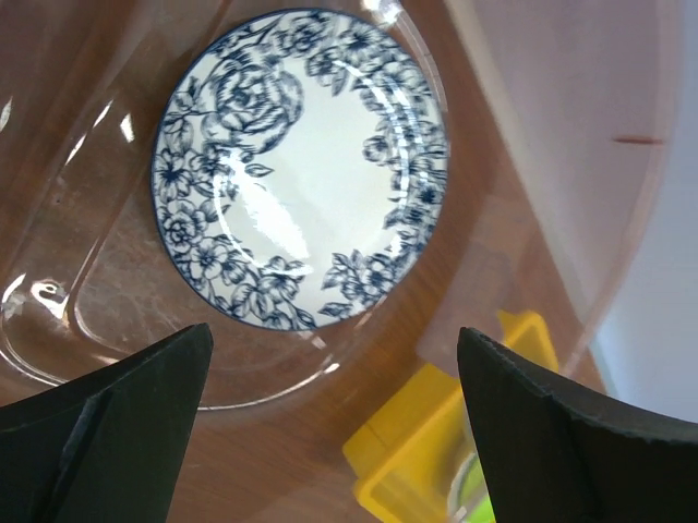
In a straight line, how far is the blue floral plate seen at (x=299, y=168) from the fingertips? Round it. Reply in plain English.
Distance is 18 cm.
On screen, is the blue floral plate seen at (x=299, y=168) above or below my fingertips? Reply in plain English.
The blue floral plate seen at (x=299, y=168) appears above the fingertips in the photo.
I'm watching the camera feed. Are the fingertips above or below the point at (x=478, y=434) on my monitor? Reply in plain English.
The fingertips appear above the point at (x=478, y=434) in the shot.
